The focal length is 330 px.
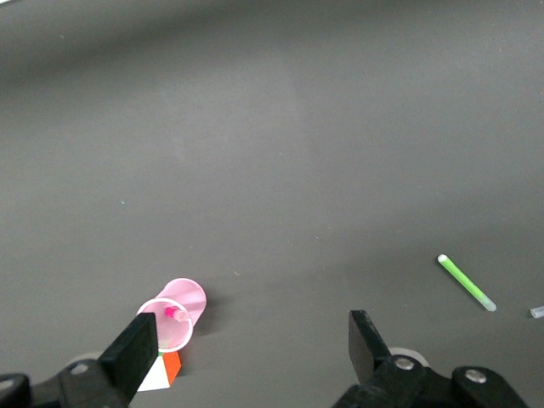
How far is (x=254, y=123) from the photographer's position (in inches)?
21.60

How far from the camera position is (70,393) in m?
0.091

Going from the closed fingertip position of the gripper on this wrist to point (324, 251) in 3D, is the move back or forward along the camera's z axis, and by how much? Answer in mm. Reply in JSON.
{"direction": "forward", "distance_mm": 408}

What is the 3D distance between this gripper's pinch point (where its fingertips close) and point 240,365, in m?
0.512

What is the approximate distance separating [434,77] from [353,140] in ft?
0.522

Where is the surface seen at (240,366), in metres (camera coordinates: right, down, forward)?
(-0.065, 0.299, 0.617)

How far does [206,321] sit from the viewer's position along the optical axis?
608mm

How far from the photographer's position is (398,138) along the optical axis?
536 mm

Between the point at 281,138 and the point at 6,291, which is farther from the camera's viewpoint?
the point at 6,291

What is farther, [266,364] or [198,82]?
[266,364]

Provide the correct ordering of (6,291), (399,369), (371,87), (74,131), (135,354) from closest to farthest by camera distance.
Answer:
(399,369) < (135,354) < (371,87) < (74,131) < (6,291)

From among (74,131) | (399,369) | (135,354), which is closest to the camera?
(399,369)

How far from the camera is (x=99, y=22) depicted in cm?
54.1

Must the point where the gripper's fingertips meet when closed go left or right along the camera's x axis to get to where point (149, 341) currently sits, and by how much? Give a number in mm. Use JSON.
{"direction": "left", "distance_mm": 44}

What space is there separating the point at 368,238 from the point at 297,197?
0.463ft

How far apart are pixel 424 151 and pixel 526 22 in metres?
0.237

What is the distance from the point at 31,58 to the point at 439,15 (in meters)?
0.671

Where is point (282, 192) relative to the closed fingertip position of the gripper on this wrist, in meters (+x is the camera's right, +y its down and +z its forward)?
(0.024, -0.088, 0.398)

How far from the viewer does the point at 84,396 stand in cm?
8.8

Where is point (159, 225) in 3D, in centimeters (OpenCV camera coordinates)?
(-20.5, 3.2, 58.6)

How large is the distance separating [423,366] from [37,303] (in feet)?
2.408

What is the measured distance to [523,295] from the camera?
1.835 feet

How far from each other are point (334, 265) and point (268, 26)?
0.411 metres

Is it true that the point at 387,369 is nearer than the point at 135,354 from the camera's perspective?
Yes

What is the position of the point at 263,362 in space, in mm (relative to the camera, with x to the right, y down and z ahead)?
(-22, 289, 612)

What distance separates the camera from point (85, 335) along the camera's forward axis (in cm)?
62.8

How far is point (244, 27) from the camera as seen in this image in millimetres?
527
